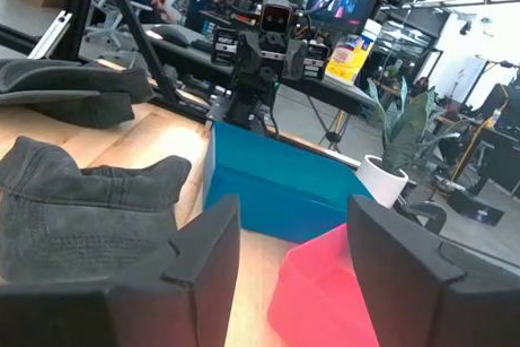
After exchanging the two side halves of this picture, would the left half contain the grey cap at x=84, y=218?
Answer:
no
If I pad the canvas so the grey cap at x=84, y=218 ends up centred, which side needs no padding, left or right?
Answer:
right
